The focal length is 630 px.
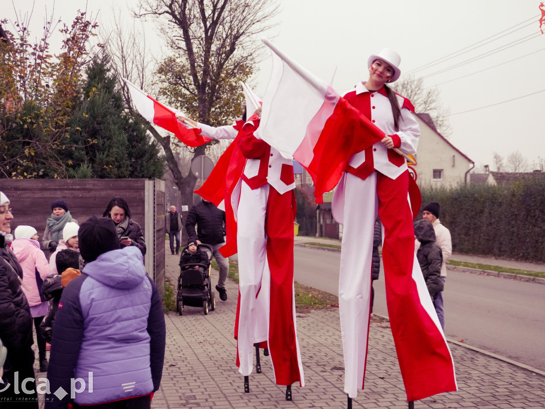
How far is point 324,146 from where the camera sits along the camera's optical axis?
4.55 meters

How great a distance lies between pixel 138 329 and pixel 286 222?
2.32m

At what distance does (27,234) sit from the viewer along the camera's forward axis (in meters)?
6.92

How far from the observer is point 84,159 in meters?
12.2

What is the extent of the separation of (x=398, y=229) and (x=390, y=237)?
0.08 m

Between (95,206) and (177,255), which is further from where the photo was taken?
(177,255)

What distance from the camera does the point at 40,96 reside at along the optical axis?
1114 cm

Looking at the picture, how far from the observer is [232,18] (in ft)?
90.6

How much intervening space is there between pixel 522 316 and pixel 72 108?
9359 mm

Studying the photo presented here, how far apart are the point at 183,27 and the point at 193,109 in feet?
12.0

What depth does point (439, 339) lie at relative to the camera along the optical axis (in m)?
4.38

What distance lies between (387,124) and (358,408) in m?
2.22

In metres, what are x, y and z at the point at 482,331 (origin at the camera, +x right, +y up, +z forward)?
(3.19, -1.93, 9.53)

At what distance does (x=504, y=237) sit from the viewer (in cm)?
2410

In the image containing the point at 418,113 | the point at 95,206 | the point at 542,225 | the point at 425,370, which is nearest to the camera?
the point at 425,370

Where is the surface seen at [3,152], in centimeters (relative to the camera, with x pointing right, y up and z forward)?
(-485, 93, 1133)

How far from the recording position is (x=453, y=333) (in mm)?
9332

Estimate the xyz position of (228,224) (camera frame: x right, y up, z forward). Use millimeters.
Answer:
(-417, -191, 5975)

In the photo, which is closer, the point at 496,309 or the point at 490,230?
the point at 496,309

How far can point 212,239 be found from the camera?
38.1 feet

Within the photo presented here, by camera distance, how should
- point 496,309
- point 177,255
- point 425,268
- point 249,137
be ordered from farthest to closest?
point 177,255, point 496,309, point 425,268, point 249,137

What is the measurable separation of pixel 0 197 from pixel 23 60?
26.0ft

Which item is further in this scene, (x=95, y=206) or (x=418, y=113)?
(x=418, y=113)
